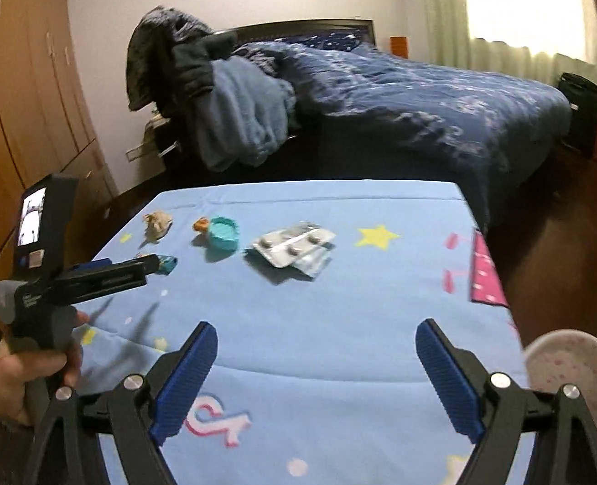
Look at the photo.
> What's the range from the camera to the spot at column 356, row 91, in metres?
That's 0.762 metres.
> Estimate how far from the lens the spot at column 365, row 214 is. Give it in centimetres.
Depth: 35.2 centimetres.
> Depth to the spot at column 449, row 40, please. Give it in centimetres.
The camera is 225.8 centimetres from the spot at column 449, row 40.
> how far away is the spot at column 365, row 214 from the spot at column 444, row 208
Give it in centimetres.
Close to 10.8 centimetres.
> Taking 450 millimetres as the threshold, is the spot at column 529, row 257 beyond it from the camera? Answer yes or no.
Yes.
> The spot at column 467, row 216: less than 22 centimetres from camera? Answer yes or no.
No.
